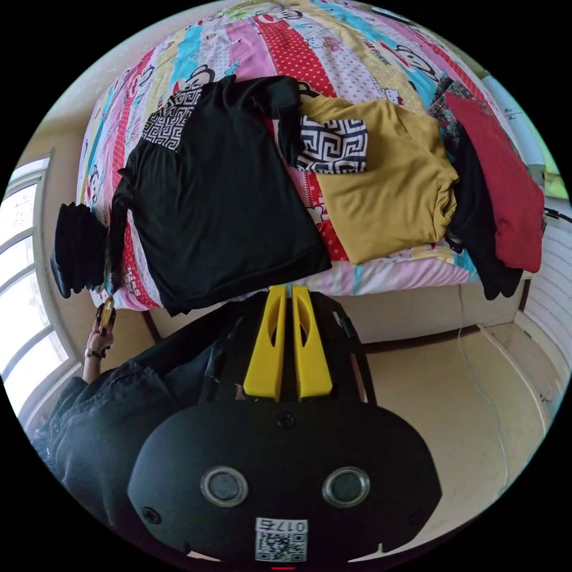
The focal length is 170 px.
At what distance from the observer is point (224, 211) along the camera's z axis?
12.37 inches

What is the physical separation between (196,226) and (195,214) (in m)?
0.029

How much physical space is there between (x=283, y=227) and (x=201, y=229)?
195 mm

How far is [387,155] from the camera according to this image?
0.183 m

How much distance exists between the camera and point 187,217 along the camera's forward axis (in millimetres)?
336

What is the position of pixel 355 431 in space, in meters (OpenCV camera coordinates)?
(0.022, 0.045, 0.040)

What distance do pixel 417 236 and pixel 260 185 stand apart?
30.5cm

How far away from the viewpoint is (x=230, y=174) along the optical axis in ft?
0.939

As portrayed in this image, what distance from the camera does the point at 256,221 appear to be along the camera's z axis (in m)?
0.305

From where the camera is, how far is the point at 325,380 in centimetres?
6.1

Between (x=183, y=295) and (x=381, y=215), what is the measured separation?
496 mm

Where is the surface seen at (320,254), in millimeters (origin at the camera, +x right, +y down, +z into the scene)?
(65, -68, 299)

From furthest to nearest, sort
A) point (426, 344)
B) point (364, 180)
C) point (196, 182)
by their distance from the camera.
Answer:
point (426, 344), point (196, 182), point (364, 180)

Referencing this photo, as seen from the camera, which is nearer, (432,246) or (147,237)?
(432,246)

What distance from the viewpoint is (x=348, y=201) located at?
0.807ft

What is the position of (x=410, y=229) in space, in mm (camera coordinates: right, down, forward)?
(220, -110, 233)

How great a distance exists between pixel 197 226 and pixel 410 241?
442mm

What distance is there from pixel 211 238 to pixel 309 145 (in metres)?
0.269

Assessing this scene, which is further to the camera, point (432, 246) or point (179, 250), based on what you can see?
point (179, 250)

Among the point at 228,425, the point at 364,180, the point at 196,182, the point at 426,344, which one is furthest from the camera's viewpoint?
the point at 426,344

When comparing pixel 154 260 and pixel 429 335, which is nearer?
pixel 154 260

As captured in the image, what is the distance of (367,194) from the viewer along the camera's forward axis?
23.1 centimetres

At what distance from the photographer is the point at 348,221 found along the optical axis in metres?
0.262
